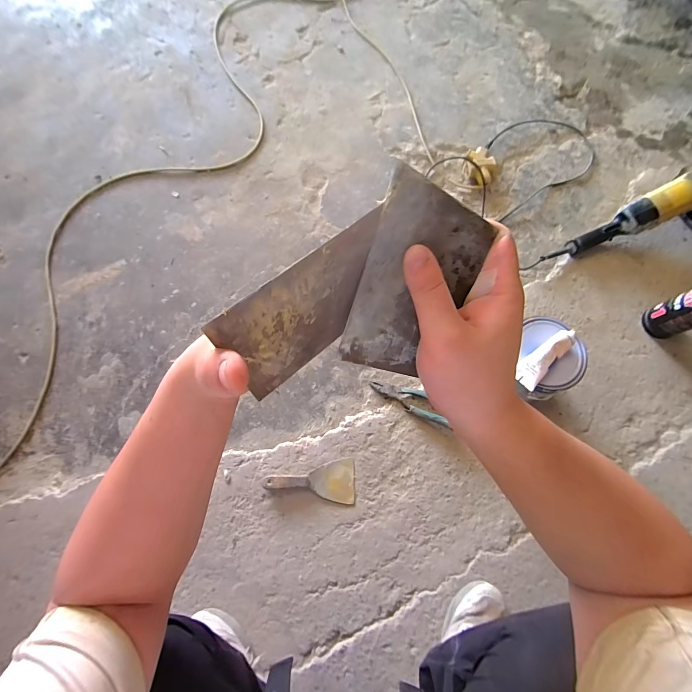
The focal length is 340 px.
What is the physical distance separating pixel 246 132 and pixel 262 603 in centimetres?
126.0

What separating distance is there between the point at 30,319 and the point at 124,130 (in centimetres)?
66.4

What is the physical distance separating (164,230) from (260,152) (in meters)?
0.375

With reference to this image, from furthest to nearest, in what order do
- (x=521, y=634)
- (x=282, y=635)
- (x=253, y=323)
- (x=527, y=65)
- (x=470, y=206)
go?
(x=527, y=65), (x=470, y=206), (x=282, y=635), (x=521, y=634), (x=253, y=323)

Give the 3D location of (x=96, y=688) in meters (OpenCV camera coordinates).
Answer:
(-0.167, 0.229, 0.228)

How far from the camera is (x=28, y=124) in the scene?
3.656 feet

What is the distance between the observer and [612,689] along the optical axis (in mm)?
222

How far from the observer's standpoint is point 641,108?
42.09 inches

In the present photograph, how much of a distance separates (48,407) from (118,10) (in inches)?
57.32

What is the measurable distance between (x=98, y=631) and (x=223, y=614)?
1.817 ft

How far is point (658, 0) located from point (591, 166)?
0.797m

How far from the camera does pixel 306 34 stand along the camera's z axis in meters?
1.204

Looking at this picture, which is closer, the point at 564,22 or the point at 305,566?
the point at 305,566

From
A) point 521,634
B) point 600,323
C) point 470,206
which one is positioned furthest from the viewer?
point 470,206

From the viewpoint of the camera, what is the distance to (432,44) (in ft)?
3.825

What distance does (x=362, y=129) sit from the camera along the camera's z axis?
1.065 m

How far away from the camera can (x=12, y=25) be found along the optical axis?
1.249m

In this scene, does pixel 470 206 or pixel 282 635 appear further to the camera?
pixel 470 206

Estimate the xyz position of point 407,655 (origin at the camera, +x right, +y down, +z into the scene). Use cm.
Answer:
(11.7, 59.2, 65.3)

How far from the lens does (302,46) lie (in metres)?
1.186

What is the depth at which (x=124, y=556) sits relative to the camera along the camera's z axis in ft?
0.888

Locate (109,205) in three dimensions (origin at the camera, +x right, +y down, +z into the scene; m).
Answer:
(-0.698, -0.414, 1.008)
